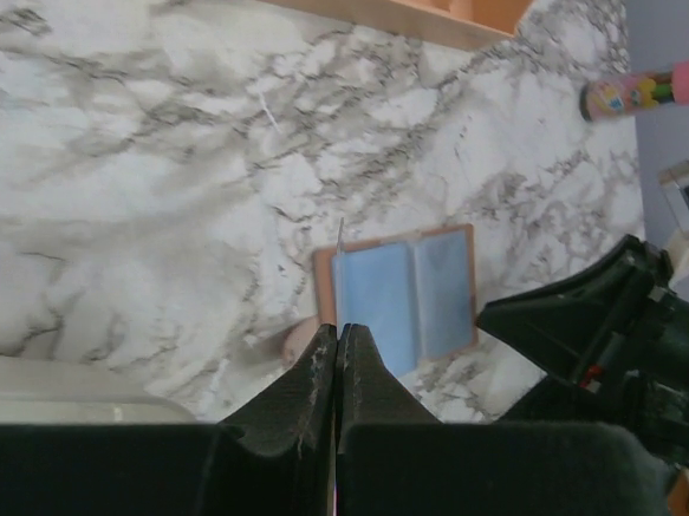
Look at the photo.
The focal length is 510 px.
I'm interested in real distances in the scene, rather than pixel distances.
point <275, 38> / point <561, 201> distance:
365 mm
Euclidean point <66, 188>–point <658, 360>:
352 mm
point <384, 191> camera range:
368 mm
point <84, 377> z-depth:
232 mm
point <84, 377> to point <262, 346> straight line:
101 mm
